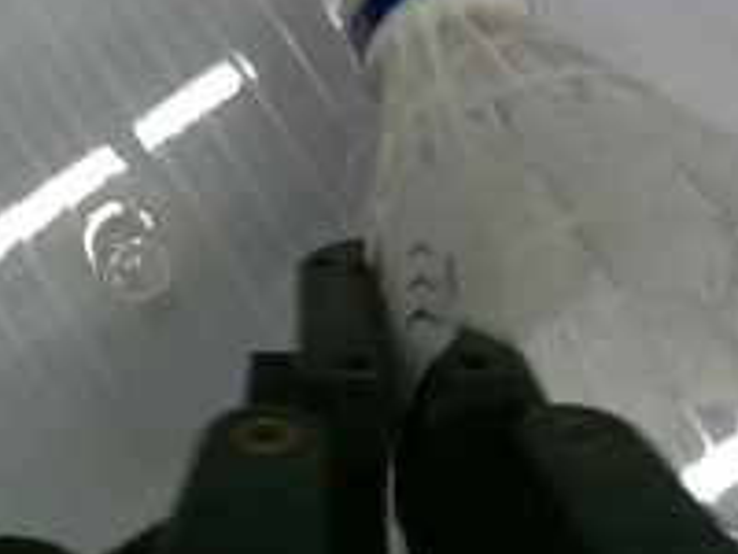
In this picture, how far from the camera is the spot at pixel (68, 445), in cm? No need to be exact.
14
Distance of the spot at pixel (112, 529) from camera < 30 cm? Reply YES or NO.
YES.
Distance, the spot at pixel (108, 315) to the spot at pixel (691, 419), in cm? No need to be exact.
11
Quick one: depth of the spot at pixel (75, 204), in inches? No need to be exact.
6
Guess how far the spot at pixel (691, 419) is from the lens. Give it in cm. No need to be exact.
15
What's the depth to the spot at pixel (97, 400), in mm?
144
